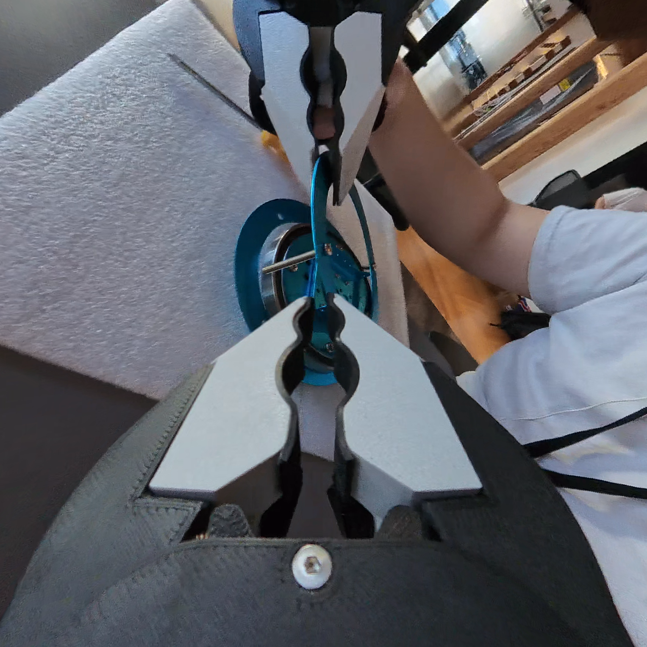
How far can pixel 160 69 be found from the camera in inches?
8.83

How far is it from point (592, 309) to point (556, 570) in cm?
27.0

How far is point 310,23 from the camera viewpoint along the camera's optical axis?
19.5 cm

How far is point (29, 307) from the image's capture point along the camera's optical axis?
4.92 inches

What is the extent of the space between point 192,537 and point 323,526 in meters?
0.138

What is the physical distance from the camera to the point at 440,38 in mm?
1264

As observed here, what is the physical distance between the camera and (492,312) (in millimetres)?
3167

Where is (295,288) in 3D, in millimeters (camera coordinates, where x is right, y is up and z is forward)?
(-15, 18, 188)

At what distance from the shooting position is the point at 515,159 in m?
3.036

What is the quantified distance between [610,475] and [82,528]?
334mm

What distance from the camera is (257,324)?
0.593ft

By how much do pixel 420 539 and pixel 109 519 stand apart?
5.4cm

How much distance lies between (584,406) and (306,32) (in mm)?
280

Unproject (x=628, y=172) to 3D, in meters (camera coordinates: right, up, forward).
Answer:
(3.977, 1.955, 4.488)

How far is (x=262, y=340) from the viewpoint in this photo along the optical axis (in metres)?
0.105

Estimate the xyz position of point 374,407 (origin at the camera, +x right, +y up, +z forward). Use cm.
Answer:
(1.2, -2.0, 8.1)

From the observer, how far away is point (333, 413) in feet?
0.693
